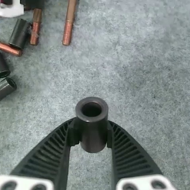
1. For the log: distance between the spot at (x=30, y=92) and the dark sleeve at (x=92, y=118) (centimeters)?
~15.9 centimeters
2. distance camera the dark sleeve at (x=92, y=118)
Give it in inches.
~3.8 inches
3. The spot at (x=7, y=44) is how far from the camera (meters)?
~0.237 meters
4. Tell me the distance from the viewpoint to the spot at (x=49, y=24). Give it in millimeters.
~239 millimeters
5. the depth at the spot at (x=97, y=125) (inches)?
~3.9 inches
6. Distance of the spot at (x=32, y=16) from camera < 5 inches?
no
